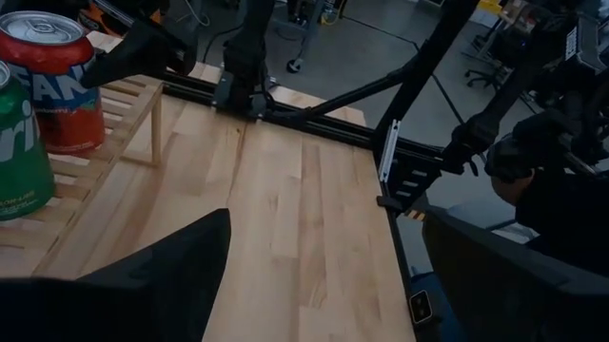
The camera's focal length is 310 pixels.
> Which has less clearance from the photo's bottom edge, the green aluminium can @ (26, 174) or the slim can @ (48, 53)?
the green aluminium can
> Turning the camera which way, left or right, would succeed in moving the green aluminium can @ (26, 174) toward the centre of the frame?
left
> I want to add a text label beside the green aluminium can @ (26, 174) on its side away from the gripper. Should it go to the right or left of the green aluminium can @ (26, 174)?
left
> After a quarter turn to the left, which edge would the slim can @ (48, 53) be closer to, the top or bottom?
bottom
